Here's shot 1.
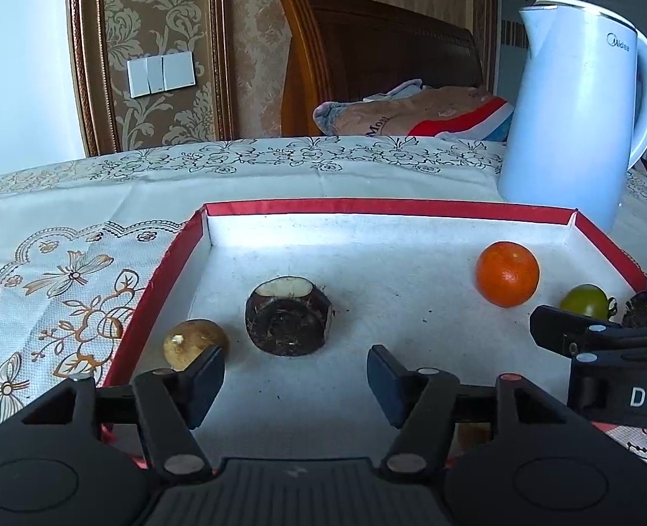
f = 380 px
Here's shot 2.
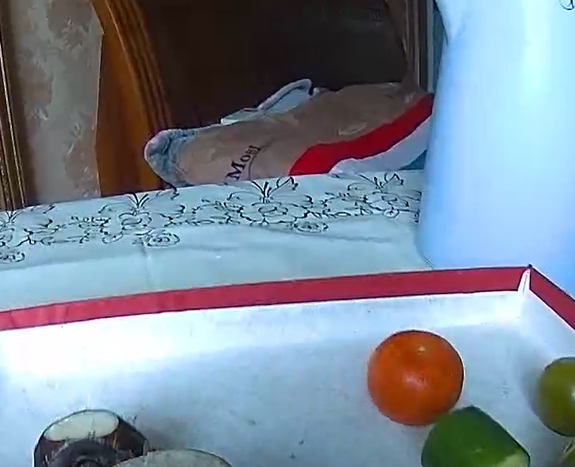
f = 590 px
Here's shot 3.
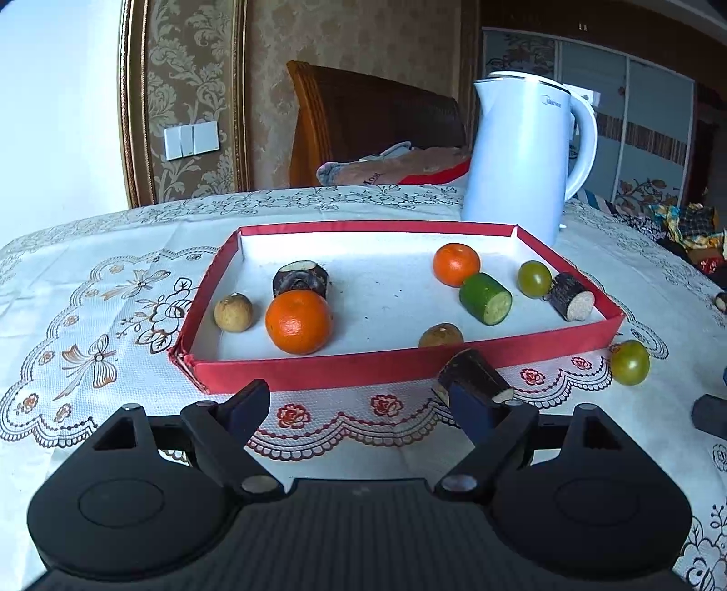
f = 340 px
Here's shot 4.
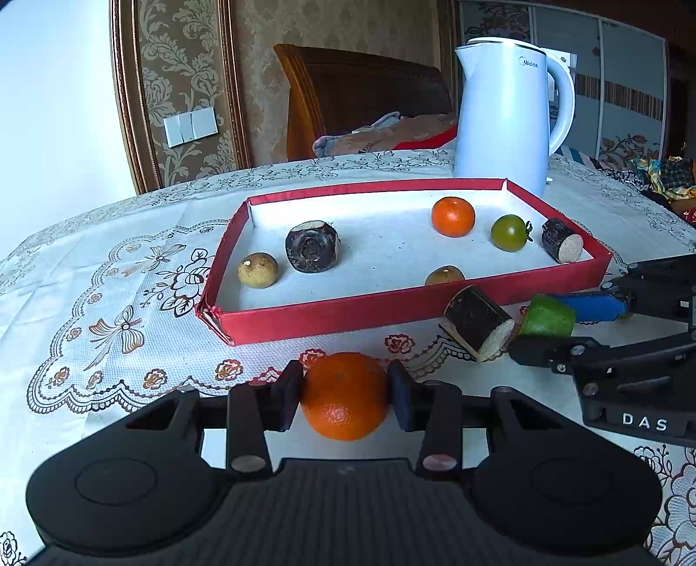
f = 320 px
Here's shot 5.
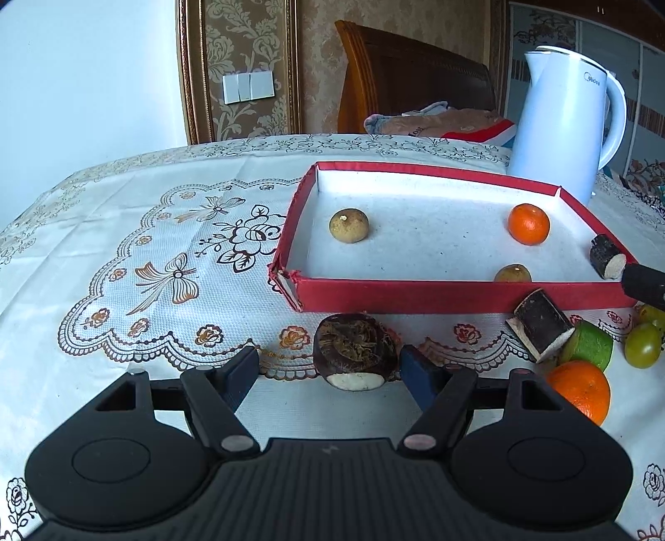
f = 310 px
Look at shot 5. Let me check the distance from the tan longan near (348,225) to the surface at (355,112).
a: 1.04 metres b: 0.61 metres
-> a
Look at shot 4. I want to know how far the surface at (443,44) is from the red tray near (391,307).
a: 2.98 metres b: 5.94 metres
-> a
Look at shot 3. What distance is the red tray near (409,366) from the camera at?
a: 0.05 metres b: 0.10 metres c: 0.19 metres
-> c
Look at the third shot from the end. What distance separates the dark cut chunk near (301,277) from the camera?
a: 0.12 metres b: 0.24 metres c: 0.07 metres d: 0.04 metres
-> b
